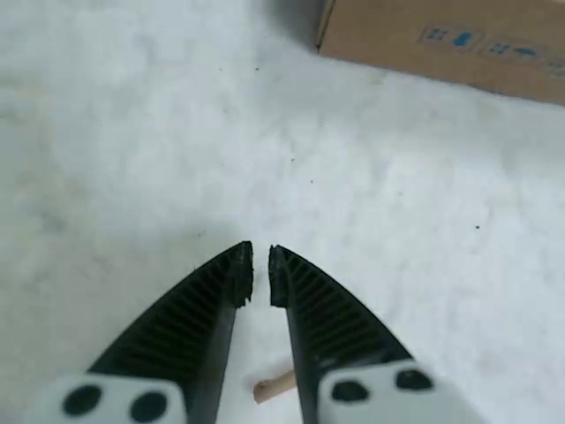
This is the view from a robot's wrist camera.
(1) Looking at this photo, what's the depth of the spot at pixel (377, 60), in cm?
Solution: It's roughly 15.5 centimeters from the lens.
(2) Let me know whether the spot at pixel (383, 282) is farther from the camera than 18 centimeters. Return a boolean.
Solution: false
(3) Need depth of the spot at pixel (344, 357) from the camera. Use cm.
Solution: Somewhere near 8.9 centimeters.
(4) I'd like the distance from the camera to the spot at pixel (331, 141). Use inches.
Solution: The camera is 5.9 inches from the spot at pixel (331, 141).
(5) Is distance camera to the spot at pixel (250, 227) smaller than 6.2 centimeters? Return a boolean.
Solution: false
